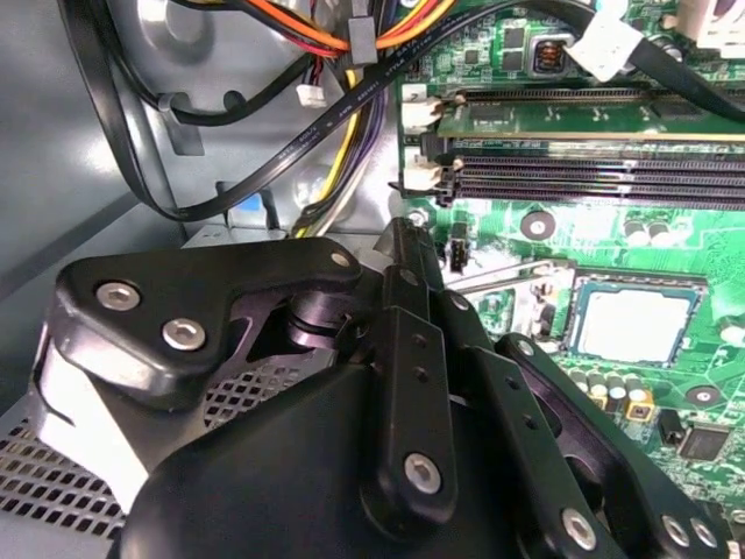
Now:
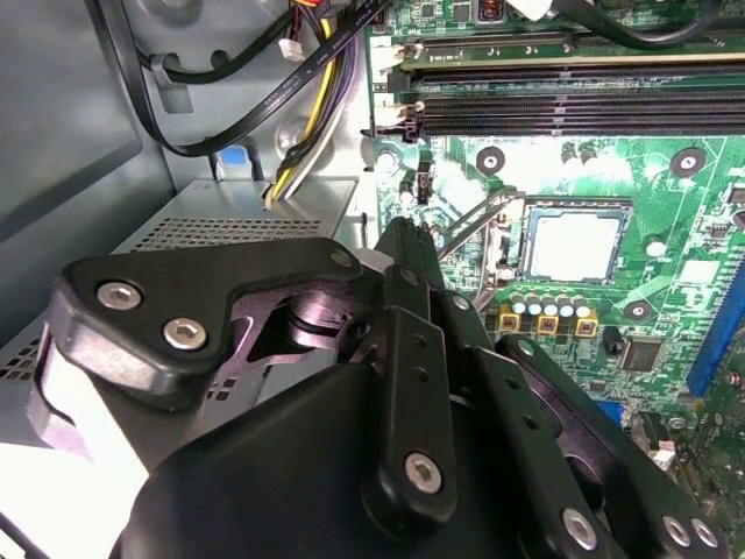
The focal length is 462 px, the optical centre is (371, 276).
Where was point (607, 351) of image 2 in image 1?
[663, 437]
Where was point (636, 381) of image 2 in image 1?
[694, 468]
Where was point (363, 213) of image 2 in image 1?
hidden
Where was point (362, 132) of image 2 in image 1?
[390, 184]
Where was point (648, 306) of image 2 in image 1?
[717, 393]
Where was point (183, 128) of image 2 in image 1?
[192, 173]
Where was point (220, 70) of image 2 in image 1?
[233, 112]
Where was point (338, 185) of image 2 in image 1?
[360, 239]
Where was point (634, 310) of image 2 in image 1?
[699, 395]
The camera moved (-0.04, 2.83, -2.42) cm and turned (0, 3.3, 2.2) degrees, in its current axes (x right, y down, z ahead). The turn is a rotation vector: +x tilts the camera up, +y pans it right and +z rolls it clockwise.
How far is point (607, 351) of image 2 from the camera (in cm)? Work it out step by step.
In image 1: (663, 437)
Lens distortion: small
Without the rotation = (663, 437) rotated by (0, -3.3, -2.2) degrees = (633, 421)
Parallax in y = 421 − 351 = 70 px
Pixels from centre = 421 − 276 = 145 px
Depth = (focal length × move down − pixels from centre × move ahead) / parallax = (462 × 2.83 − 145 × (-2.42)) / 70 = (1307.46 − (-350.9)) / 70 = 1658.36 / 70 = 23.7 cm
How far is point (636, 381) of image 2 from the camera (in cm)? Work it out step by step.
In image 1: (694, 468)
Lens distortion: small
Without the rotation = (694, 468) rotated by (0, -3.3, -2.2) degrees = (663, 449)
Parallax in y = 449 − 381 = 68 px
Pixels from centre = 449 − 276 = 173 px
Depth = (focal length × move down − pixels from centre × move ahead) / parallax = (462 × 2.83 − 173 × (-2.42)) / 68 = (1307.46 − (-418.66)) / 68 = 1726.12 / 68 = 25.4 cm
